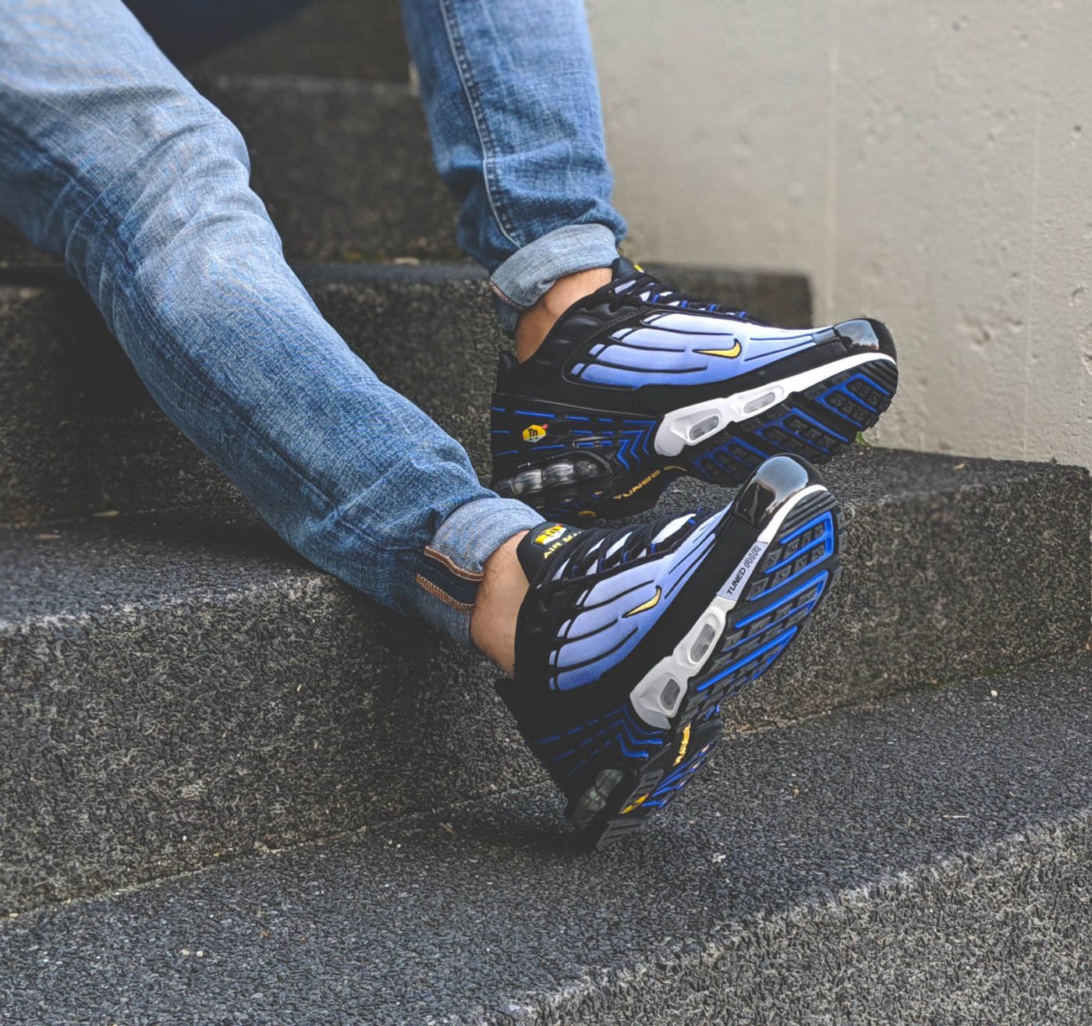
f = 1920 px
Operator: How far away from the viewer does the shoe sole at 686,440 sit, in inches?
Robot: roughly 54.3 in
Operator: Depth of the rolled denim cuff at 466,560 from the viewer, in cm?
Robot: roughly 124.6 cm
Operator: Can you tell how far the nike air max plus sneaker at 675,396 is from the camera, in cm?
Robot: roughly 138.3 cm
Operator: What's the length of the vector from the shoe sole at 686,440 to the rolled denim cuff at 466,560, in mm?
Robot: roughly 219 mm
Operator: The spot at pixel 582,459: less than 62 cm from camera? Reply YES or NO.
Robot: NO
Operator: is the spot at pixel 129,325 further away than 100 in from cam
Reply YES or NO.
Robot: NO
